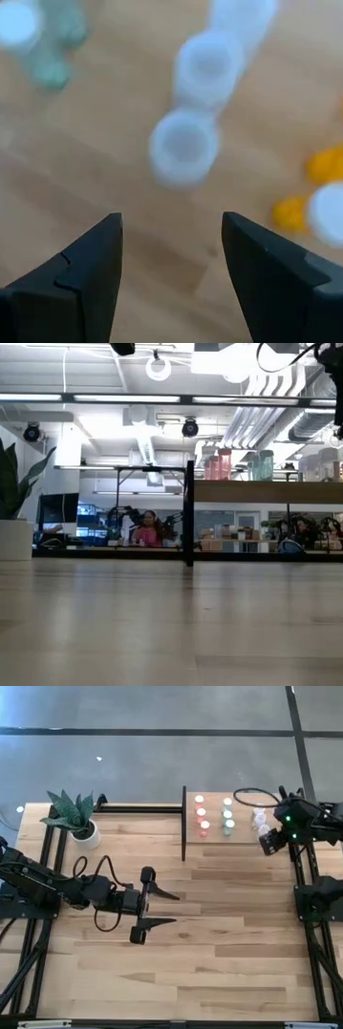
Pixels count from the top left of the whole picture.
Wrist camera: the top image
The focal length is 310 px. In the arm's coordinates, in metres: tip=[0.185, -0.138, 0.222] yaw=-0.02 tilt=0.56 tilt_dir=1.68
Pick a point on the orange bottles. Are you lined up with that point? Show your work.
Orange bottles: at (337, 211)
Spot straight below the gripper: (175, 230)
Gap right in the image ~ 0.067 m
Gap up in the image ~ 0.006 m
Image right, in the arm's axes = (cos(yaw), sin(yaw)) = (cos(-0.02), sin(-0.02)) = (1.000, -0.020)
Image up, in the arm's axes = (-sin(yaw), cos(yaw)) = (0.020, 1.000)
Move = gap right * image right + gap up * image up = 0.067 * (1.000, -0.020) + 0.006 * (0.020, 1.000) = (0.067, 0.005) m
Goal = tip + move = (0.185, -0.138) + (0.067, 0.005) = (0.252, -0.133) m
Distance to move = sqrt(0.067**2 + 0.005**2) = 0.067 m
Lined up (within 0.02 m)? 0.067 >= 0.02, so no
